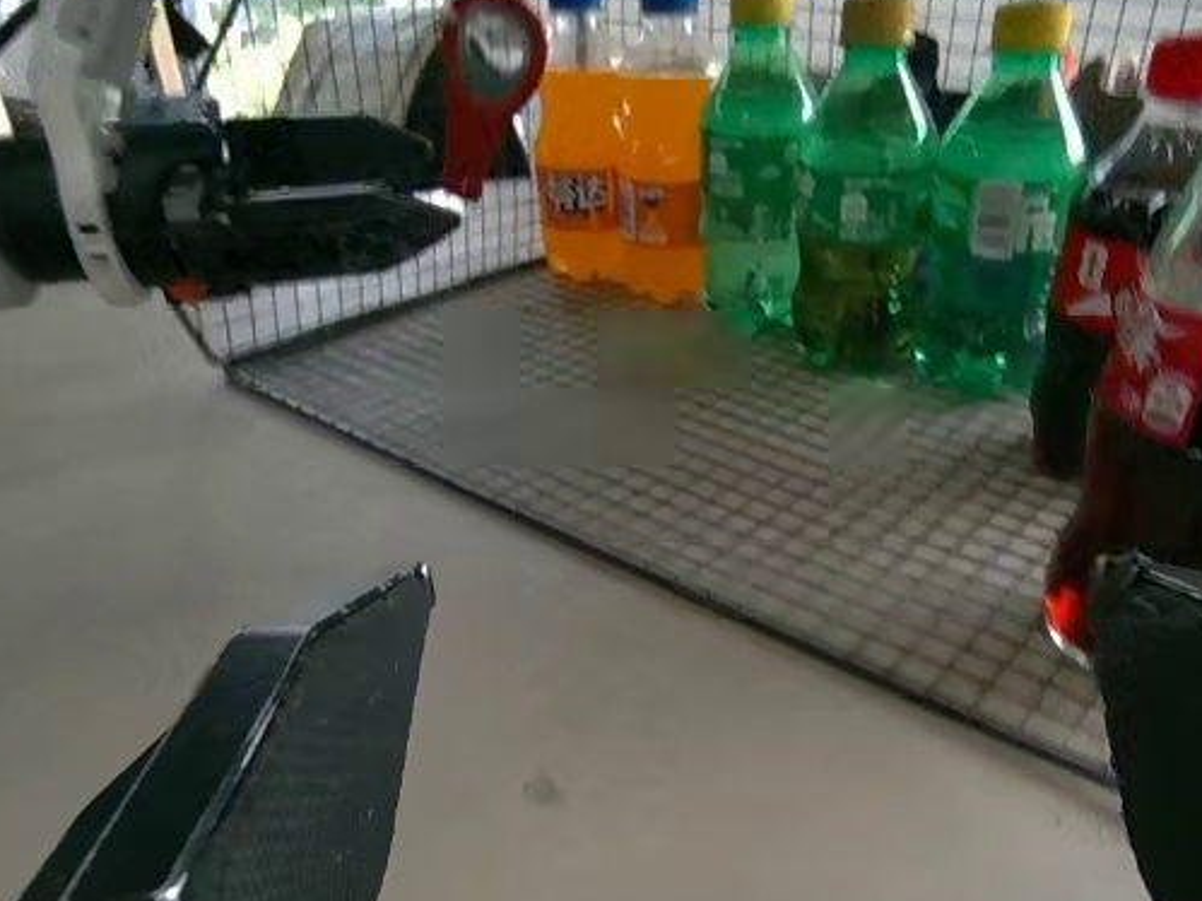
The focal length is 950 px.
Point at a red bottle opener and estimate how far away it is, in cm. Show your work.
Pixel: (495, 34)
Opposite edges: (446, 93), (531, 93)
Size in pixels = 531 - 446 = 85 px
True size ≈ 3.3 cm
Depth = focal length * true size / size in pixels = 950 * 3.3 / 85 = 36.9 cm
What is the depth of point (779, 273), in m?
0.462
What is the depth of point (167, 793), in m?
0.061
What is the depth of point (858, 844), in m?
0.224
